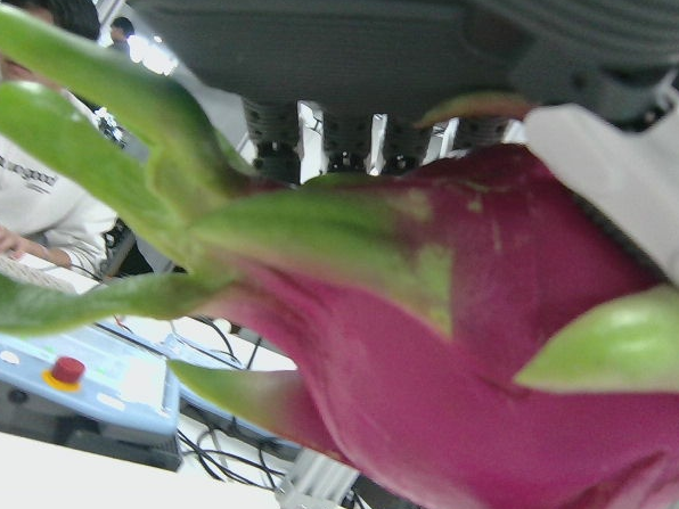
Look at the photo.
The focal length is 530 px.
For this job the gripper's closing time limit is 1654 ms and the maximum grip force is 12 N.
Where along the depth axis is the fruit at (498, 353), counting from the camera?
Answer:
roughly 87 mm
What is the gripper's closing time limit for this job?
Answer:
1654 ms
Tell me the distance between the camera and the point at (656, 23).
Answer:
roughly 59 mm
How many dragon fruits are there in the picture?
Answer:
There is one dragon fruit.
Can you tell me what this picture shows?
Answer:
A pink dragon fruit with green-tipped scales is seen close up beside a dark gripper, with a person in a white sweatshirt, a control box with a red button and loose cables behind it.
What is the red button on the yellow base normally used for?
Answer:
Stopping a machine in an emergency.
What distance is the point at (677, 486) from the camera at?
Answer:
roughly 95 mm
